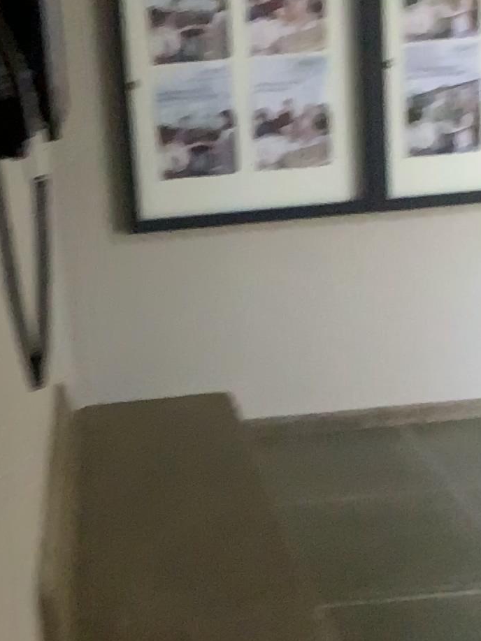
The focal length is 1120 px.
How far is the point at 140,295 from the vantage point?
14.2 feet

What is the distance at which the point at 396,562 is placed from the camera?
11.0ft

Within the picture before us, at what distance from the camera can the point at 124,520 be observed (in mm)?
2635

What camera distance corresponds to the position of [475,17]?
4223mm

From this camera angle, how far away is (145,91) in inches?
163

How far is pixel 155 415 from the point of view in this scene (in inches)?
131

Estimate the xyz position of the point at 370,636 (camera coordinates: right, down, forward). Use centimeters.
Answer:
(34, 82, 298)

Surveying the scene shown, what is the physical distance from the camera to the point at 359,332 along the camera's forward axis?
447 centimetres

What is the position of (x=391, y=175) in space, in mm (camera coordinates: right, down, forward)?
(582, -562, 4334)

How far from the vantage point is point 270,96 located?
165 inches

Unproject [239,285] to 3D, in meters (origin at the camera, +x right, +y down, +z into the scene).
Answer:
(0.00, -0.14, 4.37)

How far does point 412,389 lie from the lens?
455 centimetres
